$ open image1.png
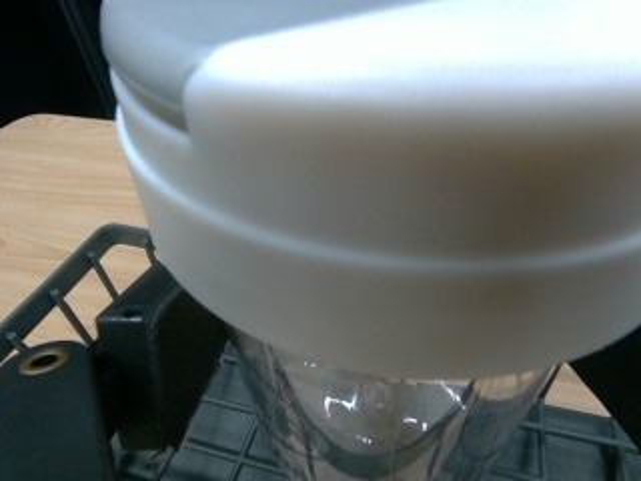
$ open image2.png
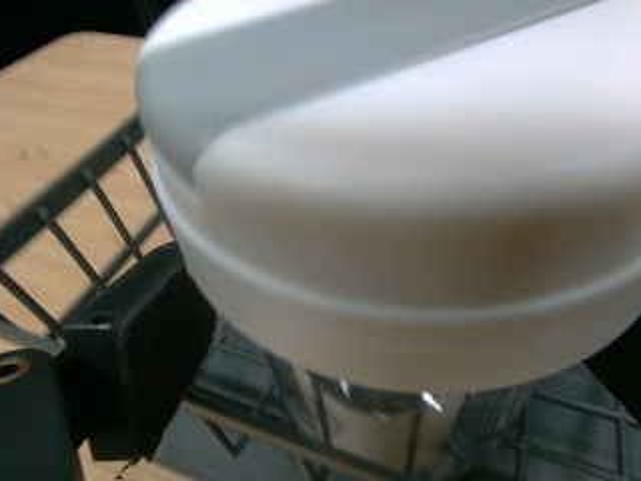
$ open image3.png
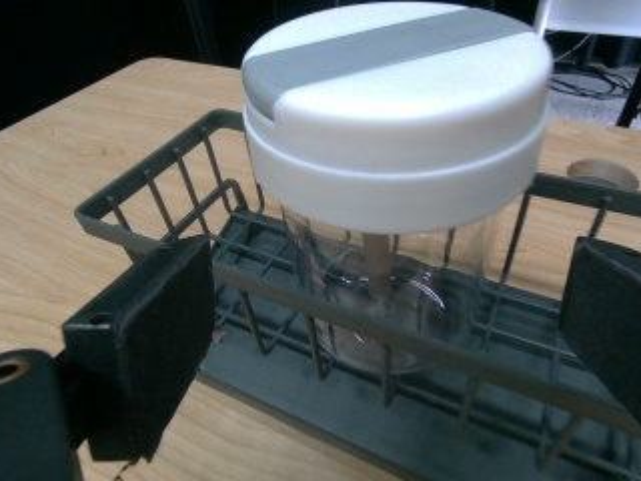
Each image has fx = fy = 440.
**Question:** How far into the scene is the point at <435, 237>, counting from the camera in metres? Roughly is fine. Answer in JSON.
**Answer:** {"result_m": 0.11}

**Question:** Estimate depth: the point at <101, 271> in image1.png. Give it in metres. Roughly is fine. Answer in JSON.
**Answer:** {"result_m": 0.18}

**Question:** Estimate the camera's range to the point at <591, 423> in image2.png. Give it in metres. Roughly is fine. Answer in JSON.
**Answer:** {"result_m": 0.14}

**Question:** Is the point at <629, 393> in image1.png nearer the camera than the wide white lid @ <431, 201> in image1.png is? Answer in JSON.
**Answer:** {"result": false}

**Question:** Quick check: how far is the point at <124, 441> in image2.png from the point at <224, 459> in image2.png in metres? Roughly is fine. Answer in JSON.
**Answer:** {"result_m": 0.11}

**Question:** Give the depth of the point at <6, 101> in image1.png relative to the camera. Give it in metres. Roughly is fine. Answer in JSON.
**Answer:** {"result_m": 1.00}

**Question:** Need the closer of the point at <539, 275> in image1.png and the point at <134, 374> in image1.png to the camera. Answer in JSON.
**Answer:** {"result": "point at <539, 275> in image1.png"}

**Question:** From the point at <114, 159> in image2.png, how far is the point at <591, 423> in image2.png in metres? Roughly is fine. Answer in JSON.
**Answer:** {"result_m": 0.19}

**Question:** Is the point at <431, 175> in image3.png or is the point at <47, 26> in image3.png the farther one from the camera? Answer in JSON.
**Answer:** {"result": "point at <47, 26> in image3.png"}

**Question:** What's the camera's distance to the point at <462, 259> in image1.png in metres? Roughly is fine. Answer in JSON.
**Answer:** {"result_m": 0.04}

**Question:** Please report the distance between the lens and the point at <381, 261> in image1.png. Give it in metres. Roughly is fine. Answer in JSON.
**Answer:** {"result_m": 0.04}

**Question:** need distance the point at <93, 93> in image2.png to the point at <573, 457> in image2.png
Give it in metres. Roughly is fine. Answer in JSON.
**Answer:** {"result_m": 0.44}

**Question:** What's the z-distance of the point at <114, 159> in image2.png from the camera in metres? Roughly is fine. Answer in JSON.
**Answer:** {"result_m": 0.16}

